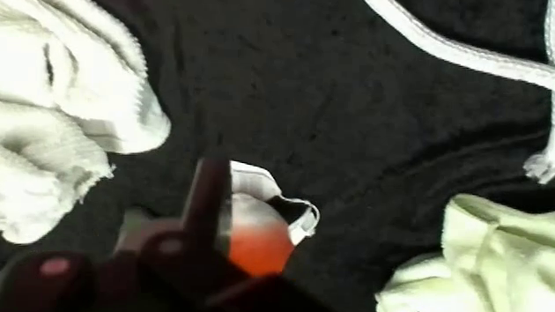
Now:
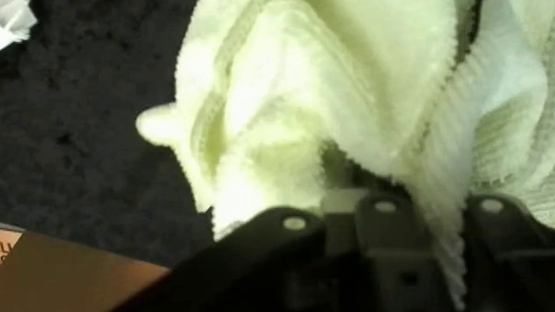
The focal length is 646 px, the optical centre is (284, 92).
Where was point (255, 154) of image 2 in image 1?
out of view
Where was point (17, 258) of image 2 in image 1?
hidden
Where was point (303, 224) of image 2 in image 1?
on the gripper
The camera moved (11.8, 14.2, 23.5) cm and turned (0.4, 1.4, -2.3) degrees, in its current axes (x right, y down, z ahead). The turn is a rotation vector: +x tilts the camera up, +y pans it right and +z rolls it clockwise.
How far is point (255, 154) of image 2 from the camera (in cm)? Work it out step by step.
Match in image 1: out of view, so can't triangulate
Depth by eye ≈ 15.6 cm
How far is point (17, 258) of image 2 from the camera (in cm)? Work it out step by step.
Match in image 1: hidden, so can't triangulate
Depth by eye ≈ 80.5 cm
